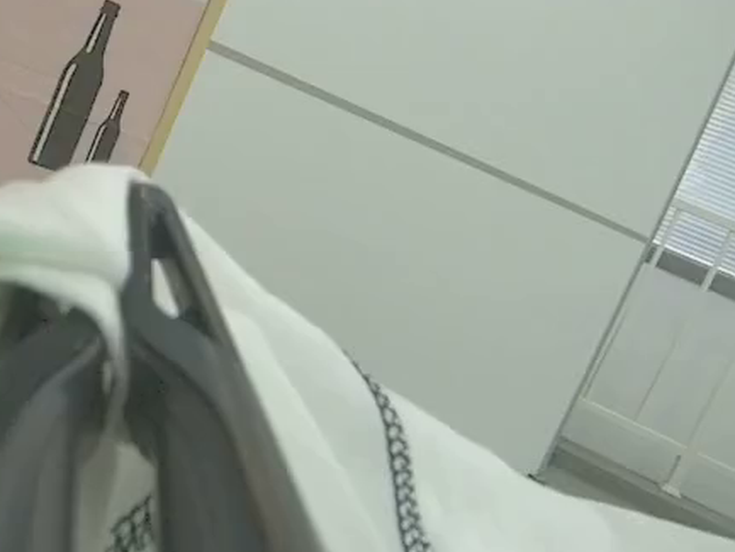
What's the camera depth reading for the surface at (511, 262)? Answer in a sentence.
In this image, the depth of the surface at (511, 262) is roughly 150 cm.
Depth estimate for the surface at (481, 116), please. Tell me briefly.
The camera depth at the surface at (481, 116) is 122 cm.
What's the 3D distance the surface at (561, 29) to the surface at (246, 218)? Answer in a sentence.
Going straight from the surface at (561, 29) to the surface at (246, 218) covers 49 cm.
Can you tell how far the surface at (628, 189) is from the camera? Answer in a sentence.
The distance between the camera and the surface at (628, 189) comes out to 146 cm.
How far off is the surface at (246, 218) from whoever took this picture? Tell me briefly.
The surface at (246, 218) sits 118 cm from the camera.
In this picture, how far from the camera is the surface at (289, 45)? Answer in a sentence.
The camera is separated from the surface at (289, 45) by 98 cm.
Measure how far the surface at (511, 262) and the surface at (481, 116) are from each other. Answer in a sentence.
Taking depth into account, the surface at (511, 262) and the surface at (481, 116) are 35 cm apart.
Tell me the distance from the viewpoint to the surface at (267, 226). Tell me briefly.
The camera depth at the surface at (267, 226) is 121 cm.
